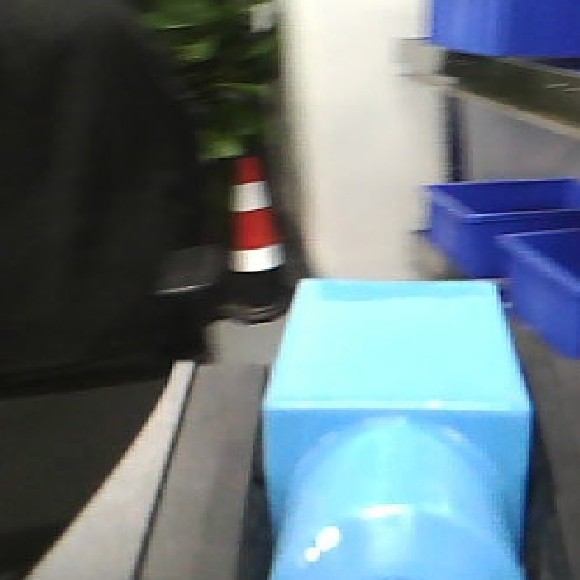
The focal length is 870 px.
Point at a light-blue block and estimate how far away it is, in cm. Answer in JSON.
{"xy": [420, 350], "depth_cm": 10.3}
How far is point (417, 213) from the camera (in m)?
2.43
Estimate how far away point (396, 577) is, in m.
0.08
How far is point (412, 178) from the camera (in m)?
2.40
